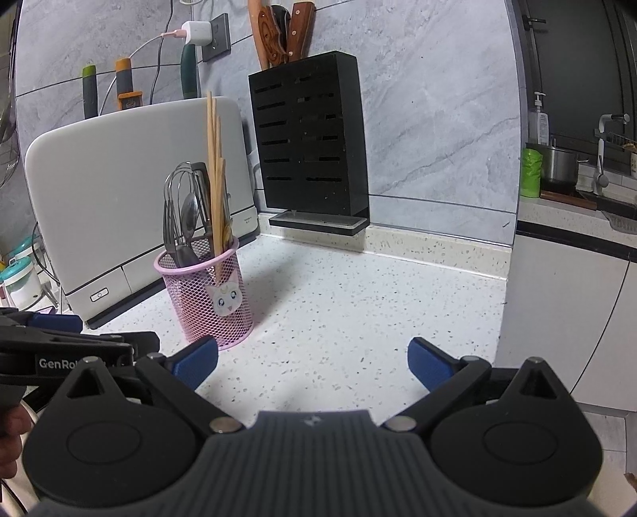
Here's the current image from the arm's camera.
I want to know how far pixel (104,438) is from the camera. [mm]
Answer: 44 mm
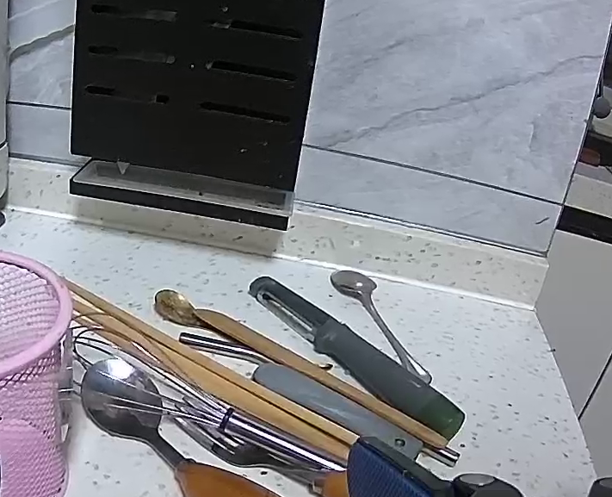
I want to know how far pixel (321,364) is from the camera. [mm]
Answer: 407 mm
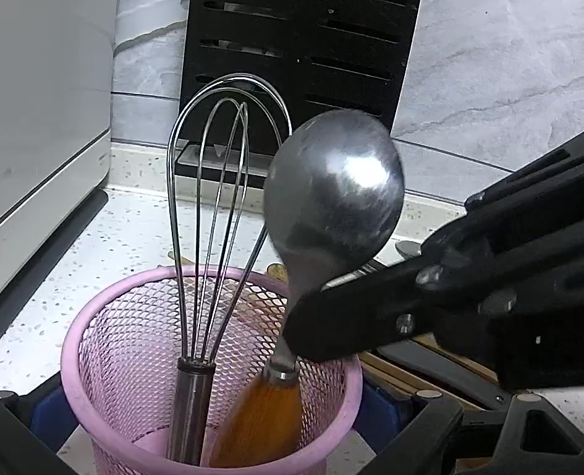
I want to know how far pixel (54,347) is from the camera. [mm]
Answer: 245 mm
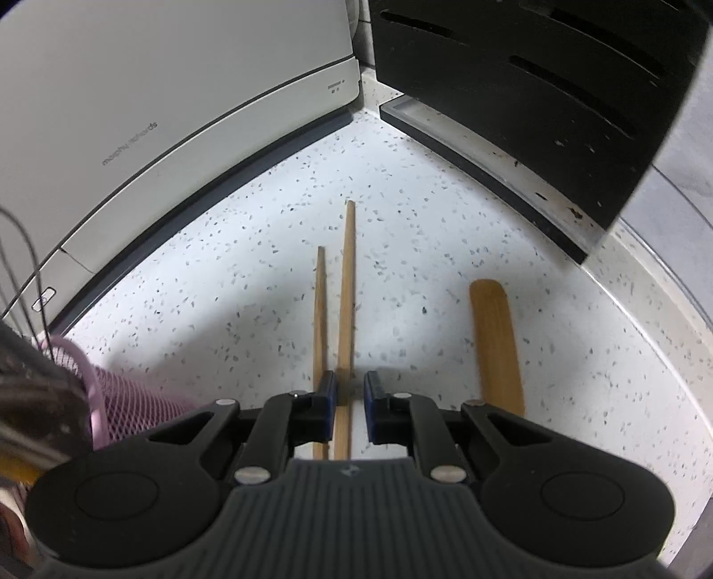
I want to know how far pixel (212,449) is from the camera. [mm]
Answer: 67 mm
